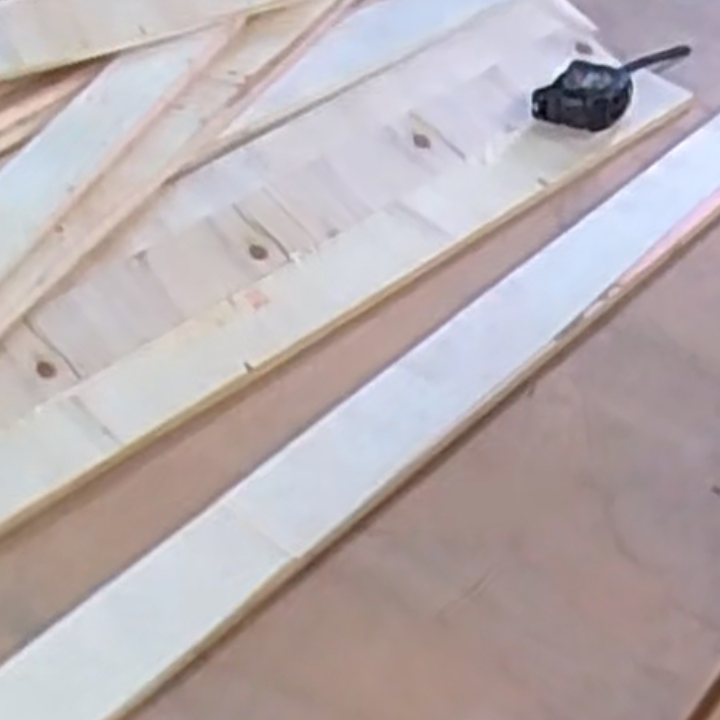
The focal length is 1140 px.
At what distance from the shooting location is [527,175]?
93.2cm

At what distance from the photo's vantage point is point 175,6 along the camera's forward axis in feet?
3.186

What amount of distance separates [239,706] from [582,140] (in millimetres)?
579

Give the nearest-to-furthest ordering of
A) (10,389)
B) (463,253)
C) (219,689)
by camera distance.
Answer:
1. (219,689)
2. (10,389)
3. (463,253)

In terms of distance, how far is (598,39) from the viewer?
1.070 meters

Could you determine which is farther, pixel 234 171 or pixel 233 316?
pixel 234 171

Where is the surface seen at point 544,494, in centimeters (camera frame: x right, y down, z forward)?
(11.5, 8.5, 70.7)

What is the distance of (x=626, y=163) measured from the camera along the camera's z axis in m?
0.960

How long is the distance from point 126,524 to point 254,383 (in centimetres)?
13.6

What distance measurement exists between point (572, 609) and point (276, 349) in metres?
0.284

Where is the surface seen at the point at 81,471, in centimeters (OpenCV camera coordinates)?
(-17.7, 7.2, 72.6)

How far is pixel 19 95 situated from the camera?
0.935 meters

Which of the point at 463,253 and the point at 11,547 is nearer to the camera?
the point at 11,547

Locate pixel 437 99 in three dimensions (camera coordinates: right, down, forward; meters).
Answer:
(0.067, -0.223, 1.007)

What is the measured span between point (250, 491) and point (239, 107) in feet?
1.252

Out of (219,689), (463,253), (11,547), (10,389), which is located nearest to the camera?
(219,689)

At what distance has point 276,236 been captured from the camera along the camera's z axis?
2.872 feet

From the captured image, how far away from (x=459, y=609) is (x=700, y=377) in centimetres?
25.4

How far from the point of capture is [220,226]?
875 mm

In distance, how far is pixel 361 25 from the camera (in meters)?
1.034

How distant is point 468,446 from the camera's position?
0.732 m

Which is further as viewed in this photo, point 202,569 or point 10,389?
point 10,389

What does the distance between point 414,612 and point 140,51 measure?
0.535 meters
